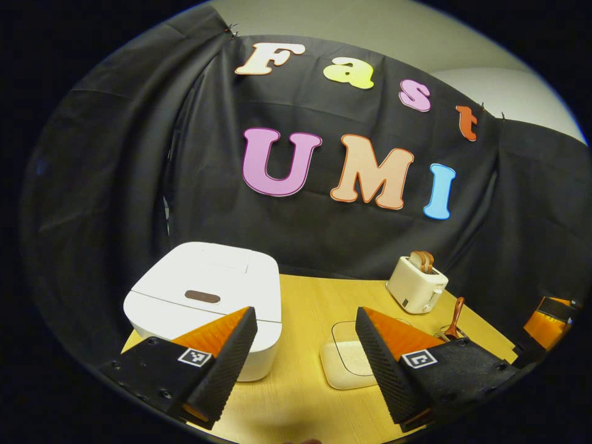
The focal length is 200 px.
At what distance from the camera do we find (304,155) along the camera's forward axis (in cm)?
68.6

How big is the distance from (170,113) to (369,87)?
2.573 ft

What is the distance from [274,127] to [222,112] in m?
0.23

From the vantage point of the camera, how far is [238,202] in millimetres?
736

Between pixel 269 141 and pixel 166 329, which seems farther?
pixel 269 141

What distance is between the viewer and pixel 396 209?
74.5 cm

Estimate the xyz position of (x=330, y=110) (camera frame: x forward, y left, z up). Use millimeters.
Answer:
(632, -122, 482)

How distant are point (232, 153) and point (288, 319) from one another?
0.67 meters

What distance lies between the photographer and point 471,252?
0.65 meters

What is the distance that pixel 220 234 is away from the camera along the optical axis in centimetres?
73.9

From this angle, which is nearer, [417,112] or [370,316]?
[370,316]

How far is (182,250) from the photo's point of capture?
14.35 inches

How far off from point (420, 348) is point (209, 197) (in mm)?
756

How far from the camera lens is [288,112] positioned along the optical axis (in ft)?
2.11

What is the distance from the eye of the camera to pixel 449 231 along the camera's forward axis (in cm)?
69.2

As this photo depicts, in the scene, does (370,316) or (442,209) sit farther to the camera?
(442,209)

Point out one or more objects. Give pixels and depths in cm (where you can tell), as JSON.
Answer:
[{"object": "wooden spoon", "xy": [456, 311]}, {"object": "white rice cooker", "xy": [202, 296], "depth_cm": 24.3}, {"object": "white toaster", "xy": [415, 287], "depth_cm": 49.6}, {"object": "wooden table", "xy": [309, 296], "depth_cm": 58.7}, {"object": "wire chopstick holder", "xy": [448, 335]}]

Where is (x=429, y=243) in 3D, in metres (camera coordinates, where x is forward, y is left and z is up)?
(0.740, -0.602, -0.111)
